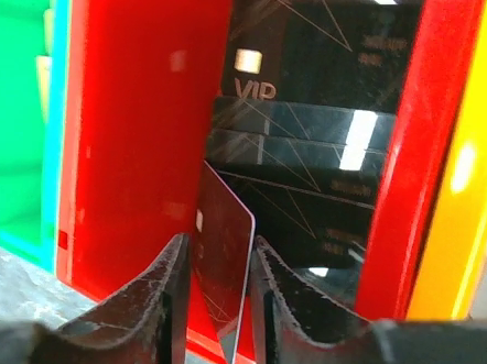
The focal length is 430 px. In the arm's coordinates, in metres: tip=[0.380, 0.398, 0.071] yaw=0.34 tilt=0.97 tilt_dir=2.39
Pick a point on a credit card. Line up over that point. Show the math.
Credit card: at (364, 128)
Where the gripper would land: (232, 241)
Gap right in the picture ≈ 0.038 m
Gap up in the picture ≈ 0.042 m
Picture right, in the arm's axes = (cos(yaw), sin(yaw)) = (cos(0.34), sin(0.34)) = (0.943, 0.333)
Picture up, in the arm's axes = (-sin(yaw), cos(yaw)) = (-0.333, 0.943)
Move = gap right × picture right + gap up × picture up = 0.038 × (0.943, 0.333) + 0.042 × (-0.333, 0.943) = (0.022, 0.052) m
Goal = tip + move = (0.380, 0.398) + (0.022, 0.052) = (0.402, 0.450) m
Distance to move = √(0.022² + 0.052²) = 0.056 m
Already lined up (within 0.02 m)? 0.056 ≥ 0.02, so no
